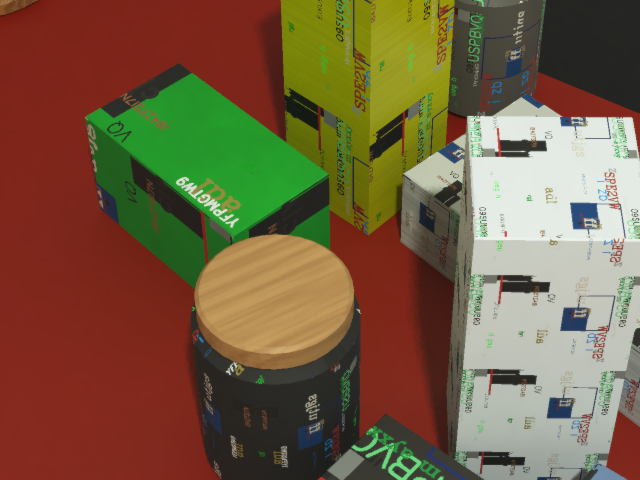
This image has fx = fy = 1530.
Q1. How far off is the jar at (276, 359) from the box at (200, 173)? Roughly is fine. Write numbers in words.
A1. one hundred seventy-one millimetres

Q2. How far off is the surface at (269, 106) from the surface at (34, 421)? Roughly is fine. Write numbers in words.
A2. two hundred seventy-four millimetres

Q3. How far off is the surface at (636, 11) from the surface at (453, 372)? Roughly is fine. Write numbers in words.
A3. seven hundred four millimetres

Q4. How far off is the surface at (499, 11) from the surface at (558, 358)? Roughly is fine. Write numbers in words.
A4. two hundred eighty-nine millimetres

